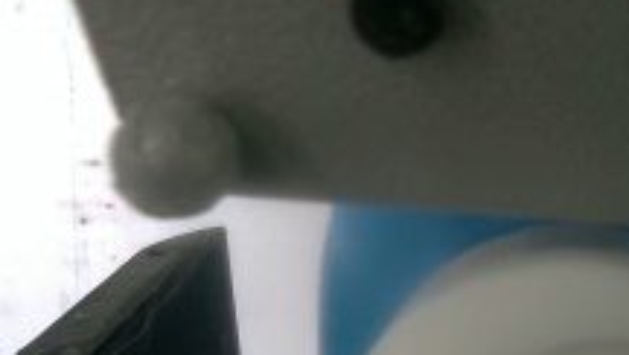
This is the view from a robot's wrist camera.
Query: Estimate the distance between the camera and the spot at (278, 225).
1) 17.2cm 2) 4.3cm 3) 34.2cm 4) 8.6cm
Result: 3
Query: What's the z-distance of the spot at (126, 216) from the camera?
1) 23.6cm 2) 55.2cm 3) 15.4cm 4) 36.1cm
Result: 4
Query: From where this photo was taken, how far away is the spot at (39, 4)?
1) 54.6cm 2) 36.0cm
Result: 2
